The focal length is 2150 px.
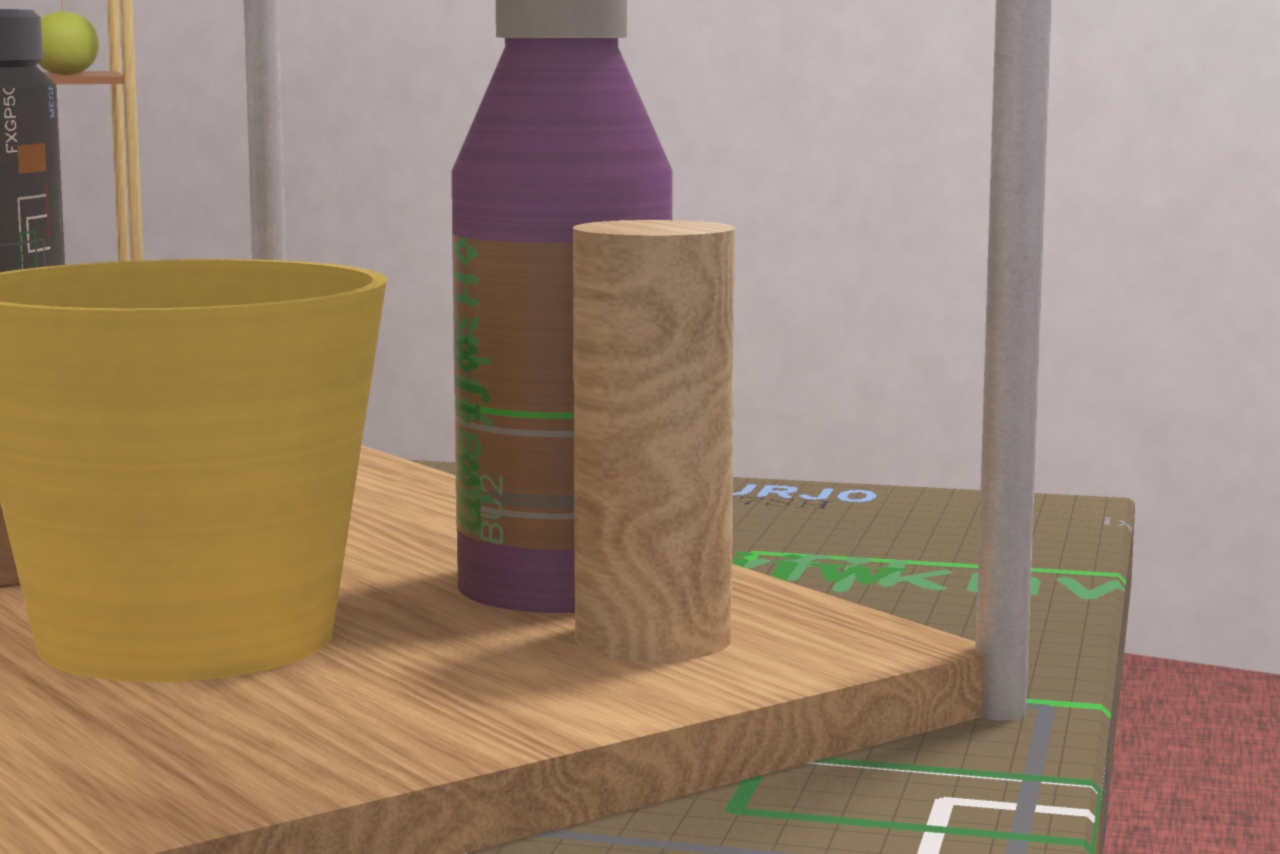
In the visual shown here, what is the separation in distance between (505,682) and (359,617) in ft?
0.20

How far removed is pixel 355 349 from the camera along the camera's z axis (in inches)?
17.44

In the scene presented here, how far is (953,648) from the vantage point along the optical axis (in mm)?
463

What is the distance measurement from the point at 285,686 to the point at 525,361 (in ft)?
0.30

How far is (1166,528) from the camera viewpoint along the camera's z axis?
2.67 m

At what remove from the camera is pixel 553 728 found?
1.347 feet

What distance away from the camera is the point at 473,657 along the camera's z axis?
17.97 inches

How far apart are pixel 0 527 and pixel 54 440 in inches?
3.68

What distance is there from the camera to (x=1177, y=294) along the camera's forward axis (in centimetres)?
261.2

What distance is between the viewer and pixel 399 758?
0.39 m

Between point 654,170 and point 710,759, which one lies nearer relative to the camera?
point 710,759

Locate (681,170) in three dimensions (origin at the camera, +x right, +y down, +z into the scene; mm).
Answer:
(56, -346, 2905)

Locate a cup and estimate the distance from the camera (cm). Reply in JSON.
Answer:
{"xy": [182, 458], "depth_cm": 42.3}

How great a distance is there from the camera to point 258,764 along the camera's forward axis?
0.39 m

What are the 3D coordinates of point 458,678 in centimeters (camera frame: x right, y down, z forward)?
(-3.7, 5.2, 44.2)

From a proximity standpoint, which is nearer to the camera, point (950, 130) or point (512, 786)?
point (512, 786)

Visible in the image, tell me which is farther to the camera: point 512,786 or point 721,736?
point 721,736

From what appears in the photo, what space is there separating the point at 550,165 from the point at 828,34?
235.7 cm
